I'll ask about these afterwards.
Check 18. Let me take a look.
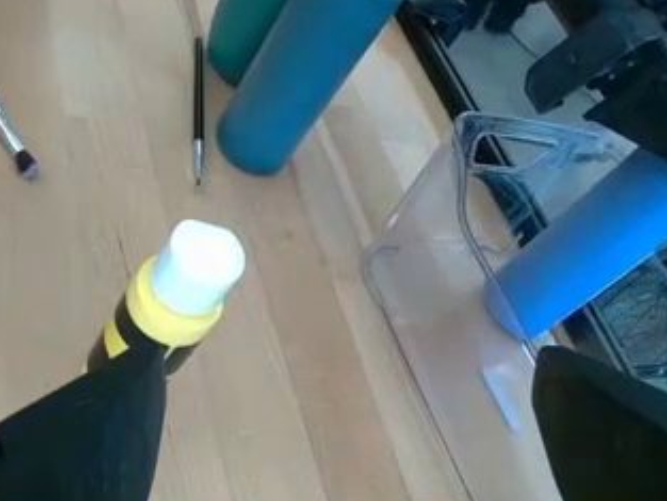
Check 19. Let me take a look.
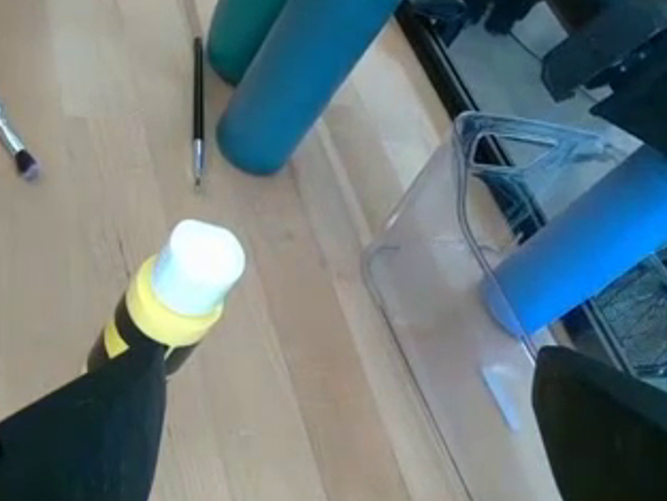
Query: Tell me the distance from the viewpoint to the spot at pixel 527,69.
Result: 313.7 cm
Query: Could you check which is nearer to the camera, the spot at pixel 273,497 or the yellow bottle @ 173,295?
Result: the yellow bottle @ 173,295
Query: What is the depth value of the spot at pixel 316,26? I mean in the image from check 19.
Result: 35.0 cm
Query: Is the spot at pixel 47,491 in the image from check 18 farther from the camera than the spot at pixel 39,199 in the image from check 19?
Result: no
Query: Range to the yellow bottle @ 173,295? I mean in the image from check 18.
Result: 23.0 cm
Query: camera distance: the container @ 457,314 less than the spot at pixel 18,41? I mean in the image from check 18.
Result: no
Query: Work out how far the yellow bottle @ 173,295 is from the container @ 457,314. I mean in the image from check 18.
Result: 25.3 cm
